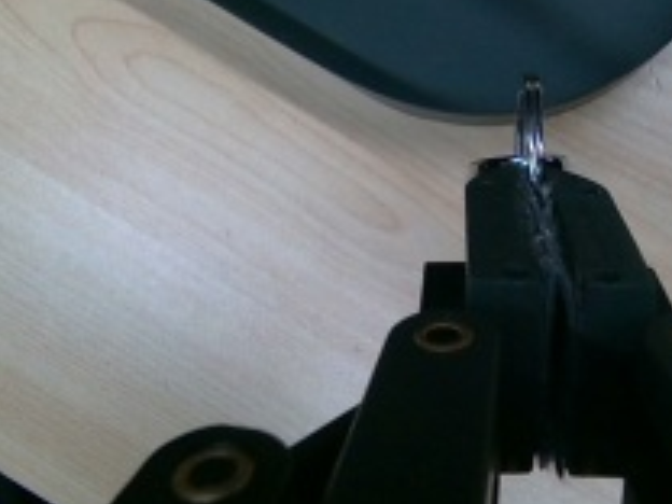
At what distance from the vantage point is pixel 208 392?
24.0 cm

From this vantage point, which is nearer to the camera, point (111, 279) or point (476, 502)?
point (476, 502)

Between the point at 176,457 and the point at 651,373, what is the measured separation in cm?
4.5

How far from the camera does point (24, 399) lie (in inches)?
10.01

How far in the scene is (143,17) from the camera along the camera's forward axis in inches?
9.34

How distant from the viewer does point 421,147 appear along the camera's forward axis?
0.219 metres

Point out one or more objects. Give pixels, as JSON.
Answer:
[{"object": "small silver ring", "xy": [531, 121]}]

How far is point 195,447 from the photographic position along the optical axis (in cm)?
6.6

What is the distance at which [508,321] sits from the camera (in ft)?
0.264

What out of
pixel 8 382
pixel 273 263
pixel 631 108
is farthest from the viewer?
pixel 8 382

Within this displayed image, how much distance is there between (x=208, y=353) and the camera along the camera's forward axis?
0.239 m

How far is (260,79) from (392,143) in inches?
1.87

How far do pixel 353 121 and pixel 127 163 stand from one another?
75 mm

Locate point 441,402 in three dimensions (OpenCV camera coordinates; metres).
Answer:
(0.010, 0.014, 0.065)

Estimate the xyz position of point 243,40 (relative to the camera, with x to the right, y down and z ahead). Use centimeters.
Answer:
(-2.9, -6.8, 23.0)

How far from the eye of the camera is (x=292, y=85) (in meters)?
0.227

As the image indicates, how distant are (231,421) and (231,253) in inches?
2.11
